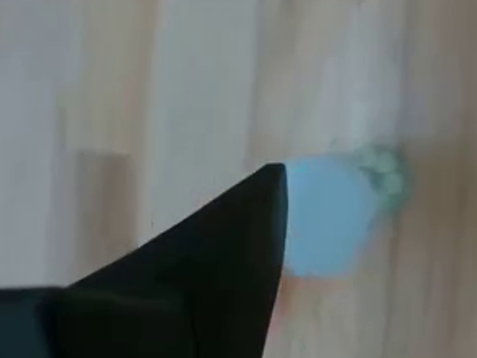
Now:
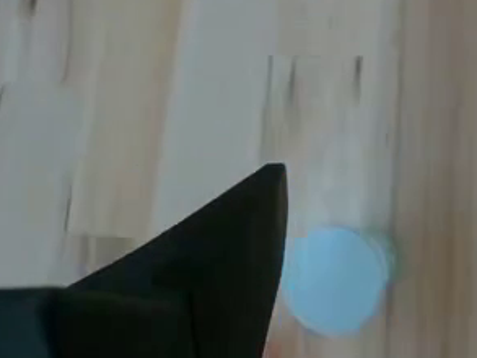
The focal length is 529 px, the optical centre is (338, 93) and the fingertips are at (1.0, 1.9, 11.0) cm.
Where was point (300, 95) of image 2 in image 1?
out of view
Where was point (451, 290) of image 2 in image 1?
[464, 215]
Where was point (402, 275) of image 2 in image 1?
[410, 200]
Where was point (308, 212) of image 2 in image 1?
[307, 134]
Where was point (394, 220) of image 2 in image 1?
[402, 137]
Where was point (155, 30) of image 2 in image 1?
out of view
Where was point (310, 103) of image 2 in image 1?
[308, 5]
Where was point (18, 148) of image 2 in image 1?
[10, 60]
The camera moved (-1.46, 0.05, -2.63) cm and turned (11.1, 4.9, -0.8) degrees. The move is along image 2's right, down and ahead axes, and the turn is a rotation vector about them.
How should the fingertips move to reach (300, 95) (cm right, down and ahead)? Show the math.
In image 1: out of view, so can't triangulate
Depth by eye ≈ 21.2 cm
Right of the camera = (x − centre x) × depth / focal length = (300 − 338) × 21.2 / 529 = -1.5 cm
Down from the camera = (y − centre y) × depth / focal length = (95 − 93) × 21.2 / 529 = 0.1 cm
From the fingertips = (right, down, depth) − fingertips = (-1.5, 0.1, 21.2) − (1.0, 1.9, 11.0) = (-2.5, -1.8, 10.2) cm
Between the fingers? no
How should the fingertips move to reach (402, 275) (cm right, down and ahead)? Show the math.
In image 1: (410, 200)
Lens distortion: small
Corrected for the turn = (410, 200) rotated by (-11.1, -4.9, 0.8) degrees = (365, 312)
Parallax in x = 365 − 402 = -37 px
Pixels from centre = 365 − 338 = 27 px
Depth = (focal length × move right − pixels from centre × move ahead) / parallax = (529 × (-1.46) − 27 × (-2.63)) / (-37) = (-772.34 − (-71.01)) / (-37) = -701.33 / (-37) = 19.0 cm
Right of the camera = (x − centre x) × depth / focal length = (402 − 338) × 19.0 / 529 = 2.3 cm
Down from the camera = (y − centre y) × depth / focal length = (275 − 93) × 19.0 / 529 = 6.5 cm
From the fingertips = (right, down, depth) − fingertips = (2.3, 6.5, 19.0) − (1.0, 1.9, 11.0) = (1.3, 4.6, 8.0) cm
Between the fingers? no
